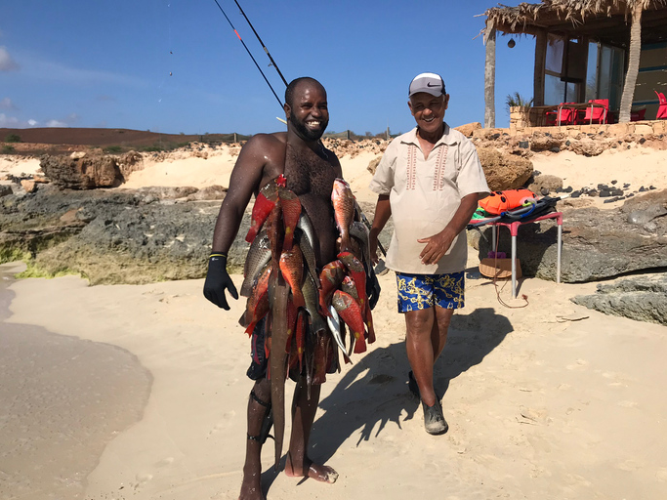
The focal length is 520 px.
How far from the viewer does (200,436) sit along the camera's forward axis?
2.96 meters

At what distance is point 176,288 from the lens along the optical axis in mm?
5904

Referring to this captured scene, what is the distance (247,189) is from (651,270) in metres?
4.09

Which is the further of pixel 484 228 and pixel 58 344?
pixel 484 228

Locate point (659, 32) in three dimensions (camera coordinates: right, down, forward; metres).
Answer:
(9.58, -6.39, 15.33)

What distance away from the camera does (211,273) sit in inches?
82.3

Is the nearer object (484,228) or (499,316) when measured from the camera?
(499,316)

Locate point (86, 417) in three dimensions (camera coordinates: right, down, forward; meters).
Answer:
(-1.58, 1.07, 3.28)

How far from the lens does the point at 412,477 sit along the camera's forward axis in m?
2.44

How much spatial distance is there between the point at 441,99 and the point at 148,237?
489 centimetres

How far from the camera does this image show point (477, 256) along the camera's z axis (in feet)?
20.3

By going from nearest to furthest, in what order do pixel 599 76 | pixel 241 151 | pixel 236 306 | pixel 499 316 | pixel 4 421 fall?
pixel 241 151
pixel 4 421
pixel 499 316
pixel 236 306
pixel 599 76

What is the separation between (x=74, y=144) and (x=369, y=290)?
49.8 m

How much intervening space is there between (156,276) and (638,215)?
531 centimetres

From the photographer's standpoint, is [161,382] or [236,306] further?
[236,306]

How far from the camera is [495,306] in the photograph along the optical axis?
14.9 ft

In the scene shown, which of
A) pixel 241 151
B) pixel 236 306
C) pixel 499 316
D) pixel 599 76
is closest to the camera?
pixel 241 151

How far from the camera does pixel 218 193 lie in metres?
10.6

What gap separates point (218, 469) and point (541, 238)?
387 cm

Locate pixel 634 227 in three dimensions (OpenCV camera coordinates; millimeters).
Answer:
(2939, -225, 5096)

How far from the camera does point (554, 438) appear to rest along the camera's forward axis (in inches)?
103

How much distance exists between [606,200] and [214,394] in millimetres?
6333

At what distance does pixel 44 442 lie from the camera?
2977 mm
